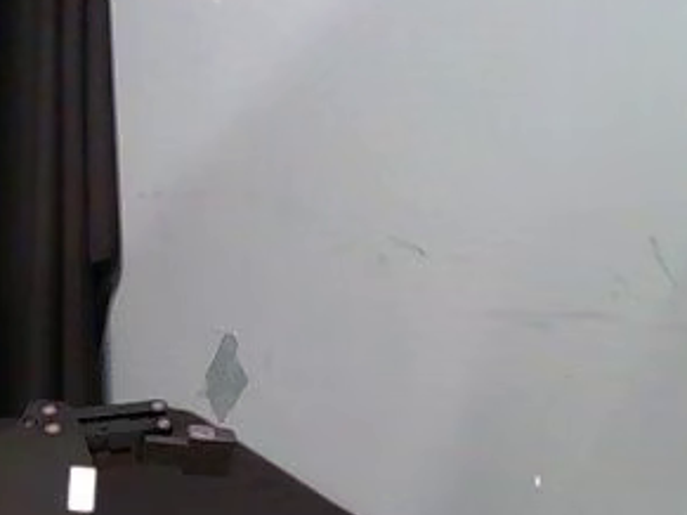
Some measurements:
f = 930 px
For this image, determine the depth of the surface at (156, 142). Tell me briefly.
In this image, the depth of the surface at (156, 142) is roughly 88.5 cm.
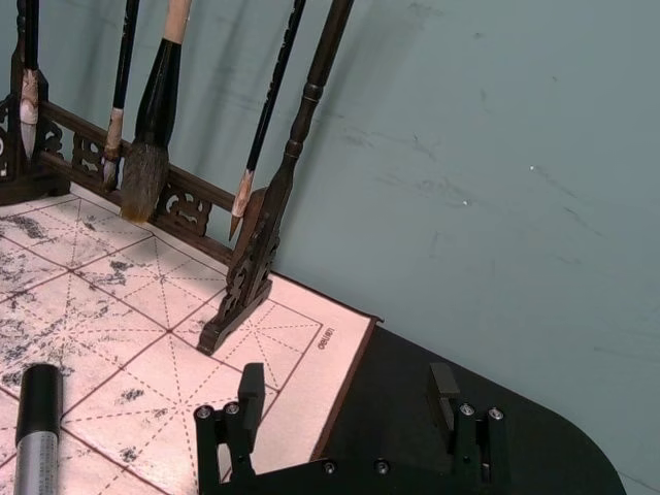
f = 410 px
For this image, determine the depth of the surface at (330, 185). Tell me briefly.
In this image, the depth of the surface at (330, 185) is roughly 40.6 cm.
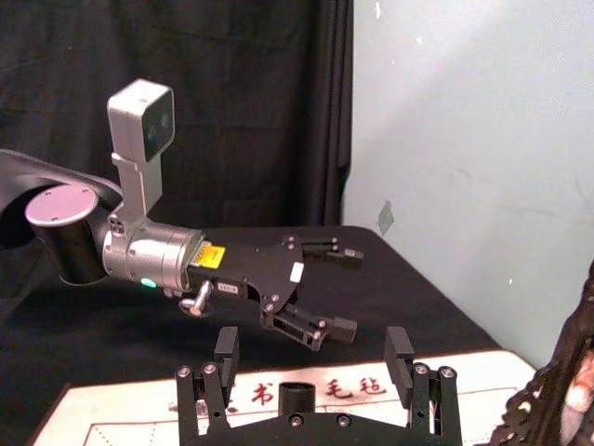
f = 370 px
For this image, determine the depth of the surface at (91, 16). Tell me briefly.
In this image, the depth of the surface at (91, 16) is roughly 70.9 cm.
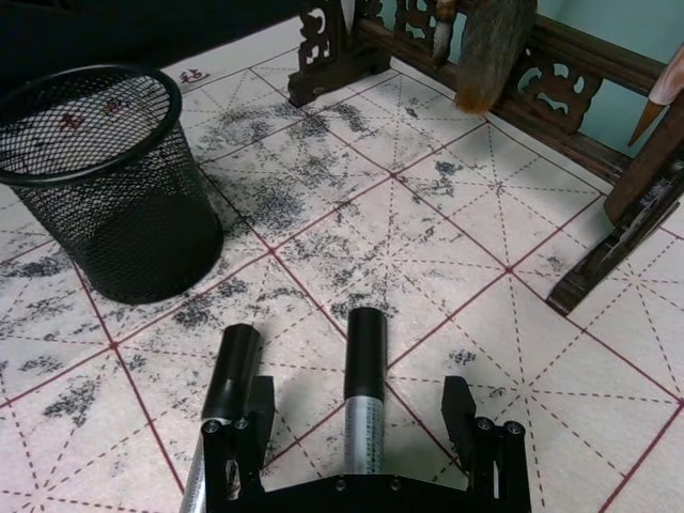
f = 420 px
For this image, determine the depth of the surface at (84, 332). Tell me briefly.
In this image, the depth of the surface at (84, 332) is roughly 22.9 cm.
